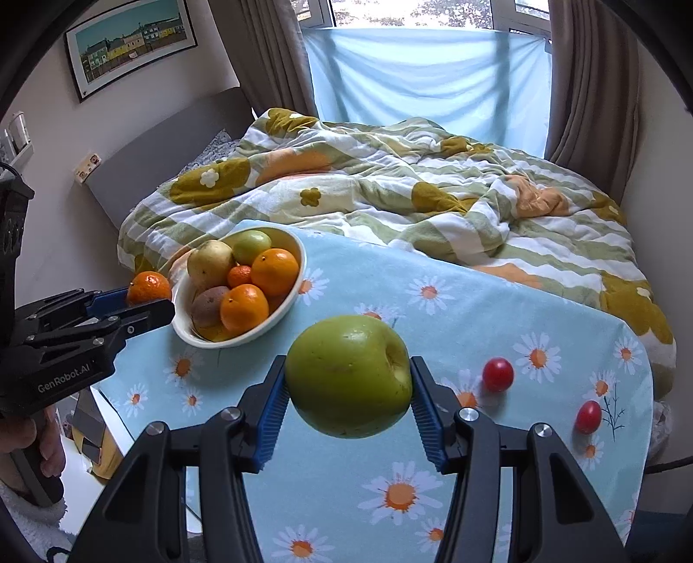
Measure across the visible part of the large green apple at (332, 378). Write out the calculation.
Real span ≈ 4.9 cm
Opposite edges: (286, 385), (410, 368)
Span in pixels = √((410 − 286)² + (385 − 368)²) = 125 px
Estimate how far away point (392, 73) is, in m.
1.023
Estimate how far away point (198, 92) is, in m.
1.005
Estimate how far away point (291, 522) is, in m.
0.168
